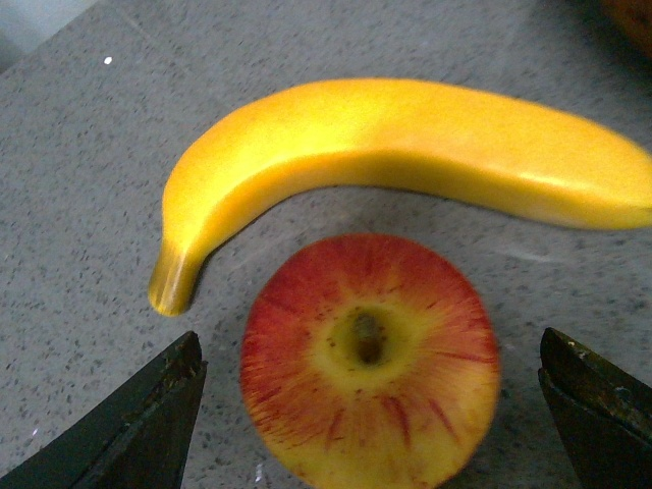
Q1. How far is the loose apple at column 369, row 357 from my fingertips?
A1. That's about 7 mm.

